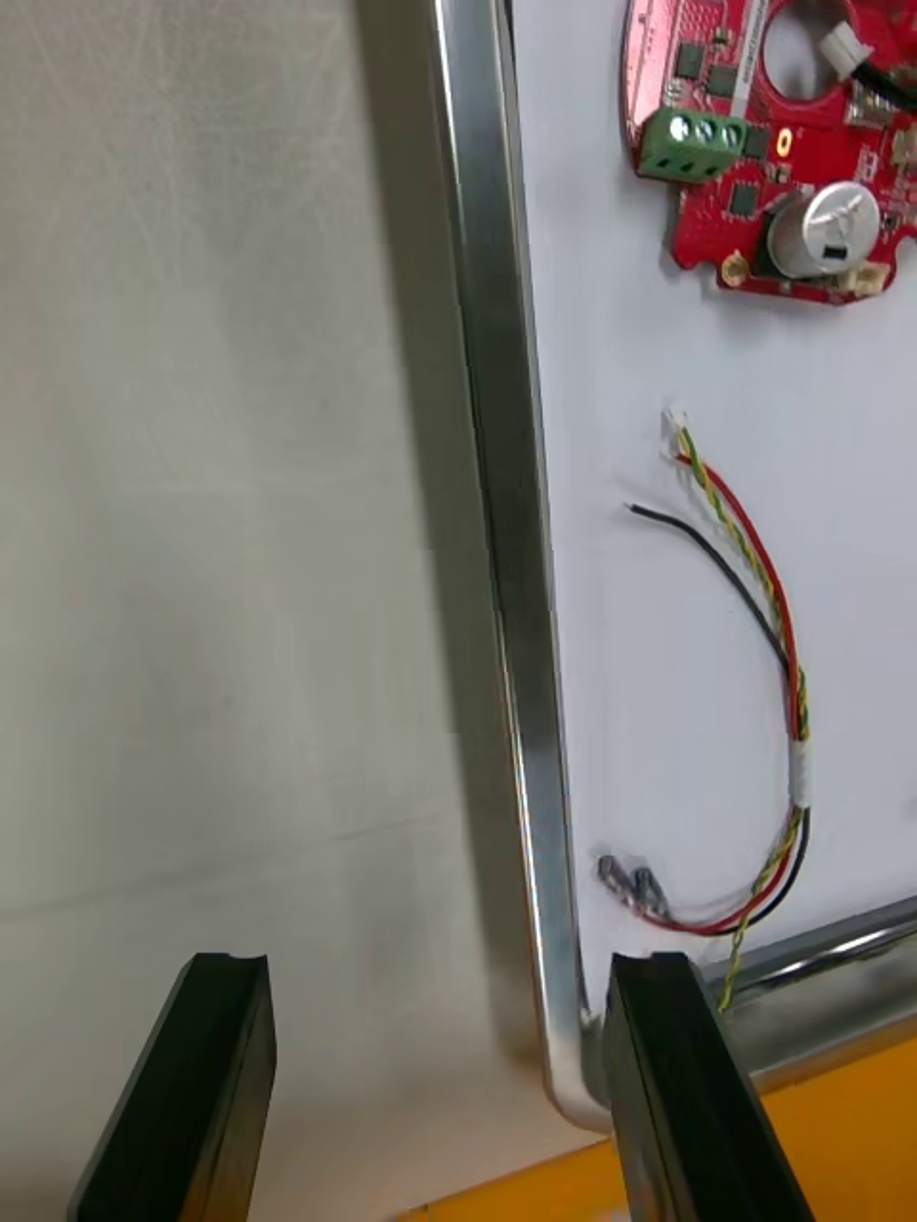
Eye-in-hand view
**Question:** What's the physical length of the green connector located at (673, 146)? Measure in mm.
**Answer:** approx. 20 mm

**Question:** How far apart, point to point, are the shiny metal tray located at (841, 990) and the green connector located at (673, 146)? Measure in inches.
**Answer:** approx. 10.7 in

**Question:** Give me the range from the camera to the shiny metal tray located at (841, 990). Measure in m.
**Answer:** approx. 0.263 m

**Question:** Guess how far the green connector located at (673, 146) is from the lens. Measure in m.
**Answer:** approx. 0.148 m

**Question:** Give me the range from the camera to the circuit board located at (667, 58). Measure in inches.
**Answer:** approx. 5.9 in

